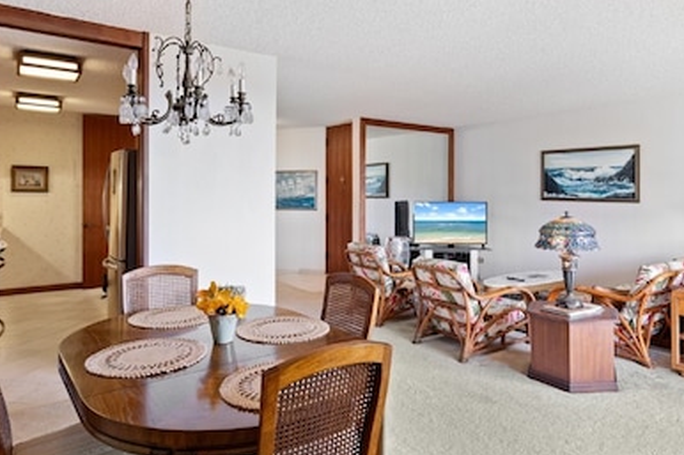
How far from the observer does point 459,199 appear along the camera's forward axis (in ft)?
24.7

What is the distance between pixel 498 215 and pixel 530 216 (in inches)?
20.2

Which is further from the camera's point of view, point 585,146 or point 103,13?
point 585,146

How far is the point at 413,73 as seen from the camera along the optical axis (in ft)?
14.3

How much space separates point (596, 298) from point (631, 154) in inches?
85.9

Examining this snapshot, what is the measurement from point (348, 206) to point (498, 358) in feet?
12.1

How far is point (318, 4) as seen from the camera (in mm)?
2831

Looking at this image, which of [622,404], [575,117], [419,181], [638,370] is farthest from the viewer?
[419,181]

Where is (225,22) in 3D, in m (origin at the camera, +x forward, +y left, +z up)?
(3.17, 0.74, 1.32)

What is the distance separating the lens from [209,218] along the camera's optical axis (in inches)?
149

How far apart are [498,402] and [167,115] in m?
2.56

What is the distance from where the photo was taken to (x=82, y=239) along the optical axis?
7106mm

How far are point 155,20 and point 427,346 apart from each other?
334 centimetres

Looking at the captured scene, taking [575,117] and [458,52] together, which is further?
[575,117]

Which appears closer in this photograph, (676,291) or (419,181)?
(676,291)

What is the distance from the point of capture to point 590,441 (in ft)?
8.58

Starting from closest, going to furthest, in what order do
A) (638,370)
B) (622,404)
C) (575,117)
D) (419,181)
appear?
(622,404) → (638,370) → (575,117) → (419,181)

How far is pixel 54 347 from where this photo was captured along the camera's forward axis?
4.46 meters

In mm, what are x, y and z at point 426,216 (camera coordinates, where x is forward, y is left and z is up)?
(6486, -1119, 151)

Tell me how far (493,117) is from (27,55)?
17.1 ft

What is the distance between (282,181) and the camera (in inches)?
343

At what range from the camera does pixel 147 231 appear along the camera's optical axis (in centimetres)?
354

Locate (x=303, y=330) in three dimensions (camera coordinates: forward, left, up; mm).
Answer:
(2159, 157, -433)
